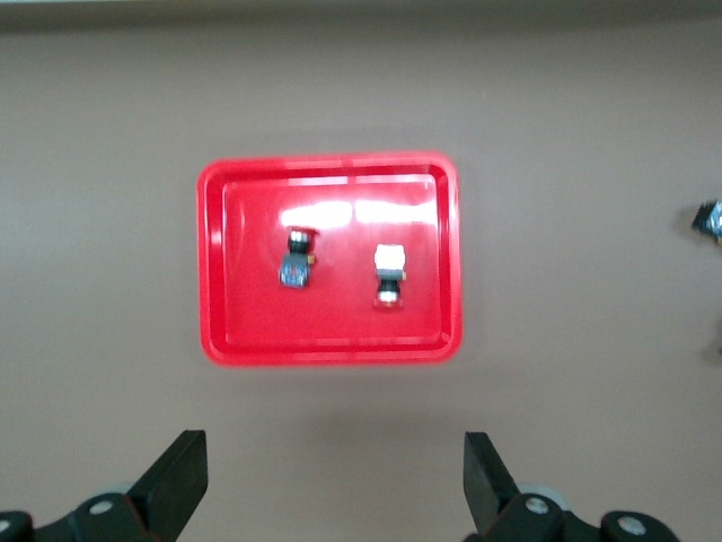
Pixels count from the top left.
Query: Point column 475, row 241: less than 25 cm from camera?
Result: no
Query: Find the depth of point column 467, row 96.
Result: 56.7 cm
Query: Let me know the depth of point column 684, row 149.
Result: 55.5 cm
